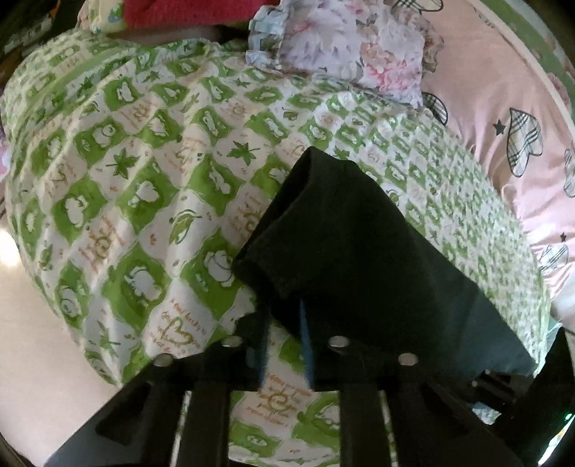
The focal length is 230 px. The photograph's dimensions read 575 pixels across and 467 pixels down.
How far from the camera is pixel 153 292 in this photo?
116 mm

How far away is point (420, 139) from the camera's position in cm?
36.2

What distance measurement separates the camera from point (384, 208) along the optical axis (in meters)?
0.149

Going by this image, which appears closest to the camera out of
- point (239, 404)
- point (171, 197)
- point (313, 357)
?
point (313, 357)

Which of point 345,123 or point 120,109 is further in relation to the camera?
point 345,123

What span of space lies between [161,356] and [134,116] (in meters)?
0.191

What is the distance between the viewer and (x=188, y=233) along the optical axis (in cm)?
13.1

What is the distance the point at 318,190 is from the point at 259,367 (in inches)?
3.92

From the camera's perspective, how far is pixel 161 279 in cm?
12.0

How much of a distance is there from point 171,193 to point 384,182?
0.232 metres

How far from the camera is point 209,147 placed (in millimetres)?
162

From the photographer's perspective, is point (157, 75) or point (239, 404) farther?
point (157, 75)

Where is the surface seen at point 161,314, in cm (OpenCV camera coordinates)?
(-7.3, 4.7, 11.1)

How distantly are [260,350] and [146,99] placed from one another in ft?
0.747

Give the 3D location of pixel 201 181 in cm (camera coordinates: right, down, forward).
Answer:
(-5.9, -3.6, 14.6)

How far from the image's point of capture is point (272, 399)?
114mm

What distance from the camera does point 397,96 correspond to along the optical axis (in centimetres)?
37.4

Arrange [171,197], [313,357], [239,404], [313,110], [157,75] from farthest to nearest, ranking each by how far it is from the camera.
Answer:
[313,110], [157,75], [171,197], [239,404], [313,357]

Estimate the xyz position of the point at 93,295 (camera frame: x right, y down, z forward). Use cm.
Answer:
(-12.1, 3.8, 9.9)

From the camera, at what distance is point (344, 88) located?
32.0 centimetres

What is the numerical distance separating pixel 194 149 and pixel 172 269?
9.2cm

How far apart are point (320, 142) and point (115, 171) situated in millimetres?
200

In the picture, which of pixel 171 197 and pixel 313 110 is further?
pixel 313 110
